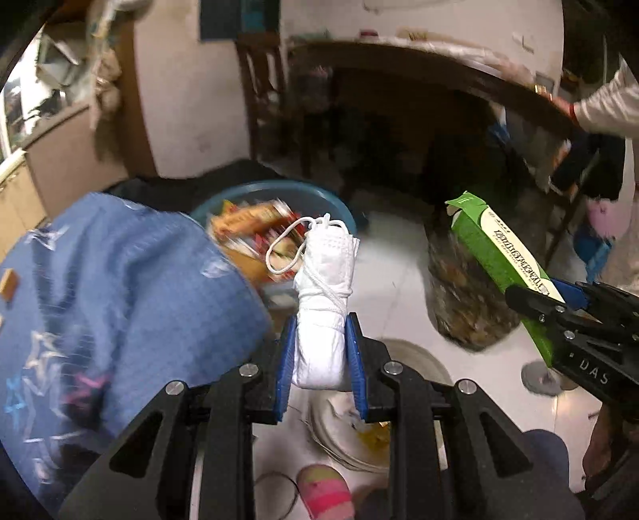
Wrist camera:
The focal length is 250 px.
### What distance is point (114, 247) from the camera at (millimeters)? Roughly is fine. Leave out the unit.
266

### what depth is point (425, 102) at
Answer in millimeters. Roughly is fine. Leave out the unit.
539

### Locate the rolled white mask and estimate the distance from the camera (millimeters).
(324, 303), 115 millimeters

